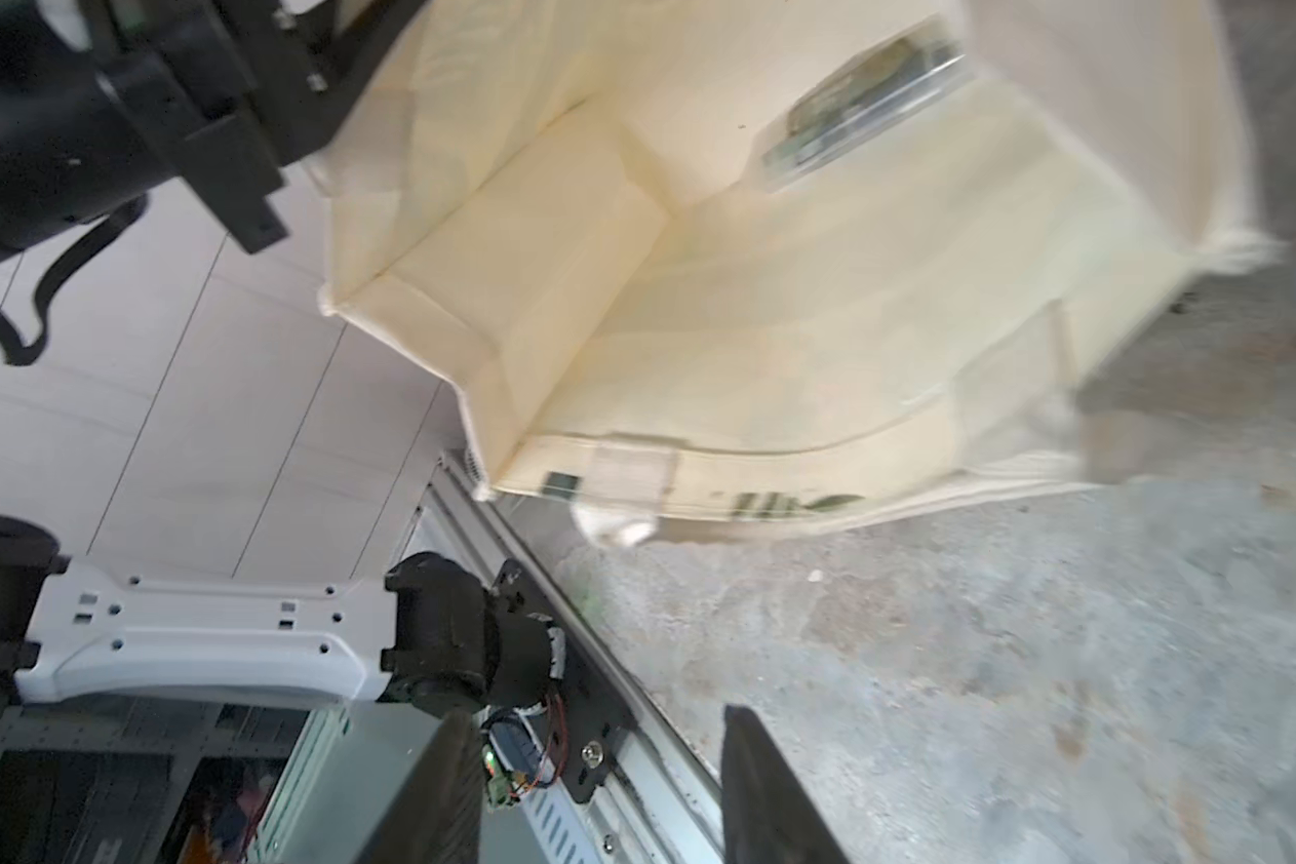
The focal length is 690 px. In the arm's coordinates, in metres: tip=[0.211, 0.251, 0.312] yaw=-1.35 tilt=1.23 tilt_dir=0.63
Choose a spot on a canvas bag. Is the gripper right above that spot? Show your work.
Canvas bag: pixel (526, 260)
Spot straight below the gripper: (1187, 805)
Error right in the picture: about -0.140 m
Error up in the picture: about 0.210 m
Picture right, in the arm's axes = (cos(yaw), sin(yaw)) = (cos(-1.35), sin(-1.35)) = (0.219, -0.976)
Picture up, in the arm's axes = (-sin(yaw), cos(yaw)) = (0.976, 0.219)
Move = error right * picture right + error up * picture up = -0.140 * (0.219, -0.976) + 0.210 * (0.976, 0.219) = (0.174, 0.183) m
Target = tip + move = (0.211, 0.251) + (0.174, 0.183) = (0.385, 0.434) m
Distance to move = sqrt(0.174^2 + 0.183^2) = 0.253 m
Lined up (within 0.02 m)? 0.253 >= 0.02, so no
